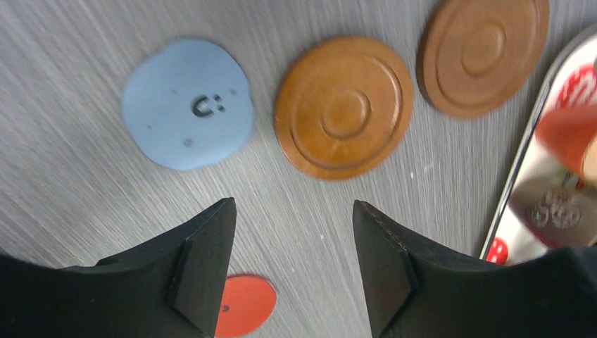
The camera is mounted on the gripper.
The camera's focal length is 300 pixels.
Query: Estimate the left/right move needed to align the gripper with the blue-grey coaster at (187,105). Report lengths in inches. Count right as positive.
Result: -2.8
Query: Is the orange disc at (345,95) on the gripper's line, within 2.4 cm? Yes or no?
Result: no
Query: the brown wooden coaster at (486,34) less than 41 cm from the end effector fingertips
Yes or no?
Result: yes
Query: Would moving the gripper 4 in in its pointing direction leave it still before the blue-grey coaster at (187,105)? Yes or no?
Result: no
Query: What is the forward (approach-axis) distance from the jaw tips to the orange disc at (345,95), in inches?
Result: 4.0
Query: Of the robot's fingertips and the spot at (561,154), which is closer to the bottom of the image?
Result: the robot's fingertips
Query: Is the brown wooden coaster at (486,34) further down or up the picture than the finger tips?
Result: up
